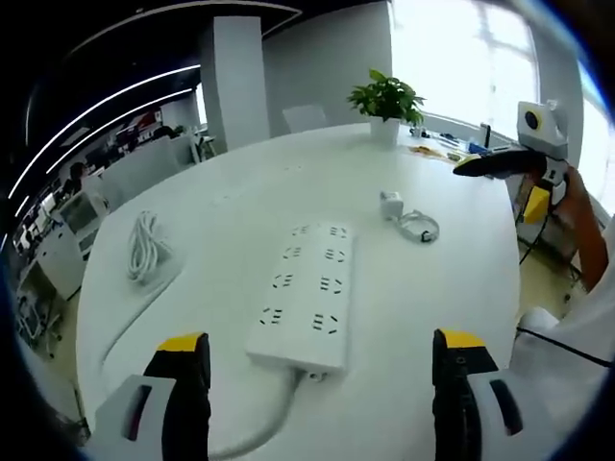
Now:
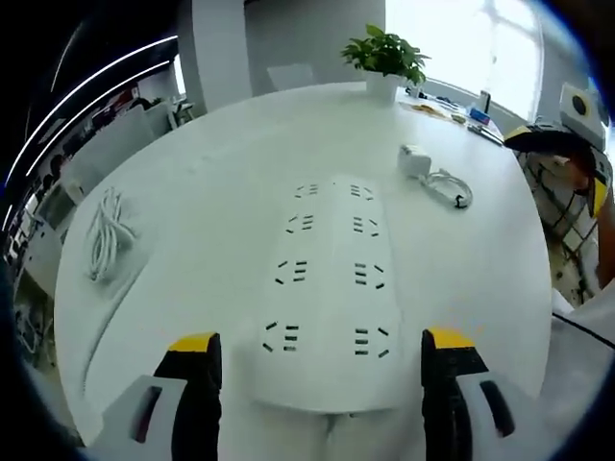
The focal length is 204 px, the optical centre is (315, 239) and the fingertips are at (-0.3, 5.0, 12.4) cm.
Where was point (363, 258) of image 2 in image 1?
[328, 274]
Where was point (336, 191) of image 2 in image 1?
[320, 232]
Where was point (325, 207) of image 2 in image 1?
[309, 243]
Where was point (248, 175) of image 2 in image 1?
[261, 214]
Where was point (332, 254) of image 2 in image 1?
[309, 273]
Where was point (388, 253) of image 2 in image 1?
[348, 272]
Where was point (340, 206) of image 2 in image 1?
[320, 241]
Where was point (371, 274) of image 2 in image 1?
[332, 284]
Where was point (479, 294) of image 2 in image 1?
[427, 308]
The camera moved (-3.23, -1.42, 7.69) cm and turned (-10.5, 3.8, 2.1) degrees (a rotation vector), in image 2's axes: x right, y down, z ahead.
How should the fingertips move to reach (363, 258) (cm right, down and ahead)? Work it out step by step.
Match in image 1: (328, 274)
Lens distortion: small
Corrected for the turn = (328, 274) rotated by (10.5, -3.8, -2.1) degrees = (315, 236)
Disparity in x = 315 − 363 = -48 px
Pixels from centre = 315 − 315 = 0 px
Depth = (focal length × move right − pixels from centre × move ahead) ÷ disparity = (204 × (-3.23) − 0 × 7.69) ÷ (-48) = (-658.92 − 0) ÷ (-48) = -658.92 ÷ (-48) = 13.7 cm
Right of the camera = (x − centre x) × depth ÷ focal length = (363 − 315) × 13.7 ÷ 204 = 3.2 cm
Down from the camera = (y − centre y) × depth ÷ focal length = (258 − 239) × 13.7 ÷ 204 = 1.3 cm
From the fingertips = (right, down, depth) − fingertips = (3.2, 1.3, 13.7) − (-0.3, 5.0, 12.4) = (3.5, -3.7, 1.3) cm
Between the fingers? no
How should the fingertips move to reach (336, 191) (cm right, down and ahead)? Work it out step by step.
Match in image 1: (320, 232)
Lens distortion: small
Corrected for the turn = (320, 232) rotated by (10.5, -3.8, -2.1) degrees = (305, 194)
Disparity in x = 305 − 336 = -31 px
Pixels from centre = 305 − 315 = -10 px
Depth = (focal length × move right − pixels from centre × move ahead) ÷ disparity = (204 × (-3.23) − (-10) × 7.69) ÷ (-31) = (-658.92 − (-76.9)) ÷ (-31) = -582.02 ÷ (-31) = 18.8 cm
Right of the camera = (x − centre x) × depth ÷ focal length = (336 − 315) × 18.8 ÷ 204 = 1.9 cm
Down from the camera = (y − centre y) × depth ÷ focal length = (191 − 239) × 18.8 ÷ 204 = -4.4 cm
From the fingertips = (right, down, depth) − fingertips = (1.9, -4.4, 18.8) − (-0.3, 5.0, 12.4) = (2.2, -9.4, 6.4) cm
Between the fingers? no
